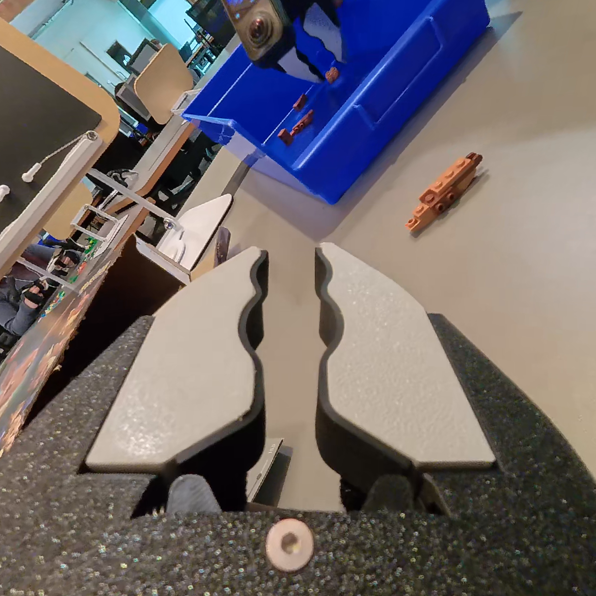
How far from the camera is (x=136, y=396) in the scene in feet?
0.247

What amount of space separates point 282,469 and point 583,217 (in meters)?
0.180

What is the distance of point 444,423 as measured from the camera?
0.071m

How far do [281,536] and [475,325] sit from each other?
14.5cm

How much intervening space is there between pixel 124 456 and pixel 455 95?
0.309m

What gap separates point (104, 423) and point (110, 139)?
53.4 cm

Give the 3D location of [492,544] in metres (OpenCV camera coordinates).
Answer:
(0.025, 0.031, 0.052)

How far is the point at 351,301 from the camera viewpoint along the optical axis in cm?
9.9

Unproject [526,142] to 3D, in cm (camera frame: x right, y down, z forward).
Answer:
(12.3, -8.4, 20.7)

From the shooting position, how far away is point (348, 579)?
0.049 metres

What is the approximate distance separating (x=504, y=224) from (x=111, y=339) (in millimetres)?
442

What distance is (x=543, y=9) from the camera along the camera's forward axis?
0.258m

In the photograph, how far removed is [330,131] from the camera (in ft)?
0.867

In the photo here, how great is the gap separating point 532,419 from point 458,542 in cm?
3.0

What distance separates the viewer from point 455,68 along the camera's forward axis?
0.973 feet

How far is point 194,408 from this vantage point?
73 mm

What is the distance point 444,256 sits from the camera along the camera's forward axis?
8.04 inches

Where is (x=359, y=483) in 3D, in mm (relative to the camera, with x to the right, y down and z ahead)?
(11, 35, 76)
